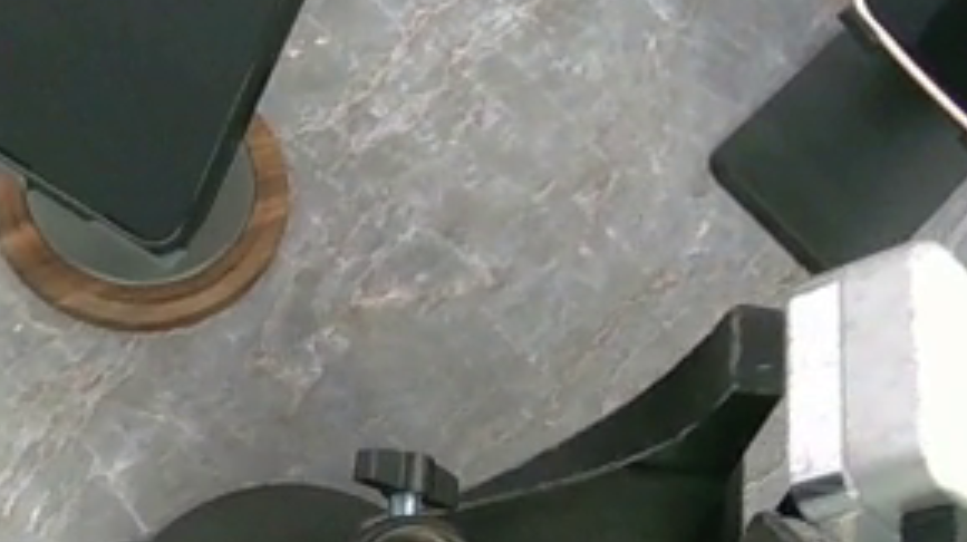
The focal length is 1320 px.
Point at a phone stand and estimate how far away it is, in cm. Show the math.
Pixel: (848, 155)
Opposite edges: (778, 90), (920, 228)
Size in pixels = sqrt((920 - 778)^2 + (228 - 90)^2) = 198 px
Actual size: about 7.0 cm
Depth = focal length * actual size / size in pixels = 1320 * 7.0 / 198 = 46.7 cm
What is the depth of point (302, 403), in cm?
40.9
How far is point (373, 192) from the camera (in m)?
0.43
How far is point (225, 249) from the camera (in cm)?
40.9
